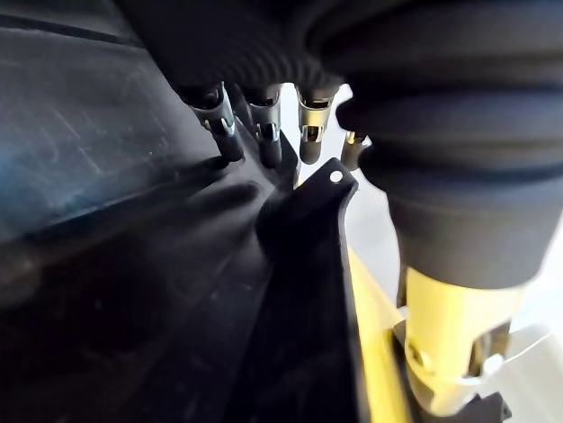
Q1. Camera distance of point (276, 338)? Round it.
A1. About 3 inches

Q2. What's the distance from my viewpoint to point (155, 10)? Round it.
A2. About 3 inches

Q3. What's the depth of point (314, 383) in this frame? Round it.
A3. About 3 inches

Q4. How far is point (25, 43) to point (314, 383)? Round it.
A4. About 7 inches

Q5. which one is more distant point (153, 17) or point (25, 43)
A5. Point (25, 43)

